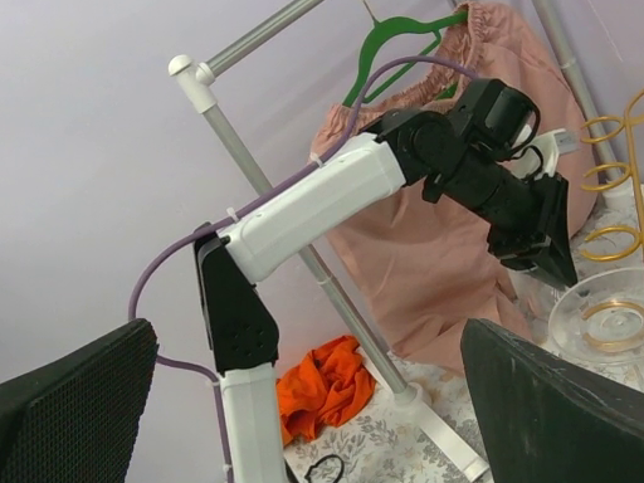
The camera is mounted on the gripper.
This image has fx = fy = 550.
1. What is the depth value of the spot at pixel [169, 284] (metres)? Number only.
0.824
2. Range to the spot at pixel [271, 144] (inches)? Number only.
33.5
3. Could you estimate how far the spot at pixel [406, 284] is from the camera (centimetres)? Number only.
70.4
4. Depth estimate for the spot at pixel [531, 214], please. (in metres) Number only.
0.572
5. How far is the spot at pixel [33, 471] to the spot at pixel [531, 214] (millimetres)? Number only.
559
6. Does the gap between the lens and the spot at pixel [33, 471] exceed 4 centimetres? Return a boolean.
true
